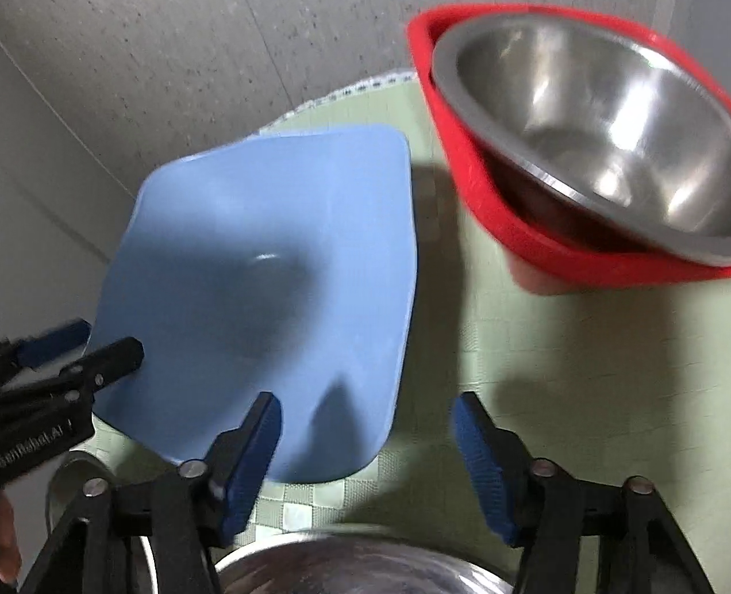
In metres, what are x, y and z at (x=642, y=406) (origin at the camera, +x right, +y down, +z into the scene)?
(0.145, 0.056, 0.136)

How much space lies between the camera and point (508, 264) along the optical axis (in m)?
0.18

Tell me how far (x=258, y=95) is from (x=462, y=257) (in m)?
0.91

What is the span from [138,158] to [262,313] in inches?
44.18

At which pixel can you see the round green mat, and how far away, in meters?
(602, 389), 0.146 meters

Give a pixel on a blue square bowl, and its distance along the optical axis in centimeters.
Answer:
(269, 286), 21.9 centimeters

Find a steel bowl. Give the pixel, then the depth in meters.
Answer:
[620, 119], 0.182 meters

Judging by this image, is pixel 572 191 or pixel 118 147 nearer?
pixel 572 191

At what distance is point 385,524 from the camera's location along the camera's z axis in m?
0.14

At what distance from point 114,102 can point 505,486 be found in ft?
3.90

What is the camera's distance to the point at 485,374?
16.4 centimetres

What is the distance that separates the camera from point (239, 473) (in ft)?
0.23

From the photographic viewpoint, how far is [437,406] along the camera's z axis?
163 millimetres

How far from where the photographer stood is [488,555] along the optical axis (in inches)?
5.01

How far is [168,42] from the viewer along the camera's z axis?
61.9 cm

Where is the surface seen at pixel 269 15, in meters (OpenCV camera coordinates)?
(-0.227, -0.671, 0.621)

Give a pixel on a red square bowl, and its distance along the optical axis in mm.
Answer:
(545, 250), 103 mm

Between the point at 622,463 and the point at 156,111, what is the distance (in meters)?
1.19

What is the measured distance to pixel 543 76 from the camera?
19.2 centimetres

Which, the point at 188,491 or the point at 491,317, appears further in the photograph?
the point at 491,317

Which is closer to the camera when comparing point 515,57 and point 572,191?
point 572,191
